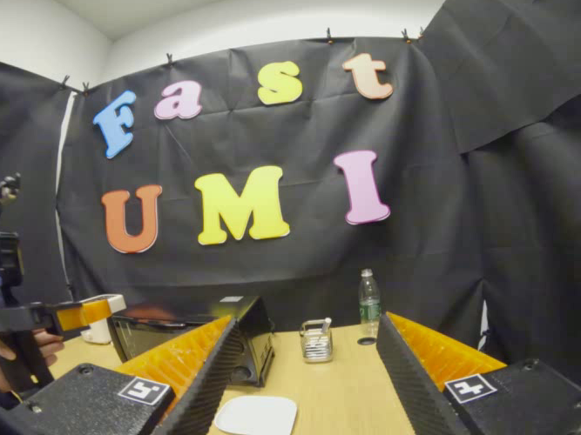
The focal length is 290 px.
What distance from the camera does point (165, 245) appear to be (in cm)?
106.1

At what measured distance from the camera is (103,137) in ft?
3.936

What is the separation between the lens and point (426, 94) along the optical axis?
1.015 metres

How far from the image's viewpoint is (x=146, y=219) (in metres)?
1.087

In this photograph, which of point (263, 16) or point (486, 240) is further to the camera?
point (263, 16)

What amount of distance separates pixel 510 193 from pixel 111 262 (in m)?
1.588

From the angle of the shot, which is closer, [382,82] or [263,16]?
[382,82]

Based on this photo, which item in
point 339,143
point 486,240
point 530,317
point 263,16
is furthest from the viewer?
point 263,16

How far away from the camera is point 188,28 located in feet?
5.957

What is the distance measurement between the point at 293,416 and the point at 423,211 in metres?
0.868

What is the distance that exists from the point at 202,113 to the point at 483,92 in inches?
46.10

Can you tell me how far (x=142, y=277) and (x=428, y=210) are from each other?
3.894 ft

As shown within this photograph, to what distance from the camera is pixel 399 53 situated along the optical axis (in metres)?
1.076

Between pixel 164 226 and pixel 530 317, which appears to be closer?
pixel 530 317

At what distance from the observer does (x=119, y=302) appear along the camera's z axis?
880 mm

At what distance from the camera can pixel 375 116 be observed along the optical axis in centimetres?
105.4

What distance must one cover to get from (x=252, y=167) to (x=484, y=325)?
1180 millimetres

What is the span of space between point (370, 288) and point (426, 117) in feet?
2.687

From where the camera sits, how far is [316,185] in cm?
105.4

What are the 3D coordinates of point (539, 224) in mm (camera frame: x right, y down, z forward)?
(711, 27, 569)

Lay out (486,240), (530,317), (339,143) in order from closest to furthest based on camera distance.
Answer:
(530,317) → (486,240) → (339,143)

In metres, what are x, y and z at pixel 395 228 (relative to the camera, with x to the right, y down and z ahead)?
(0.386, 0.047, 0.978)

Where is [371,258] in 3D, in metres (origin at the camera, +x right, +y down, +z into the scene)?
(0.291, 0.171, 0.972)
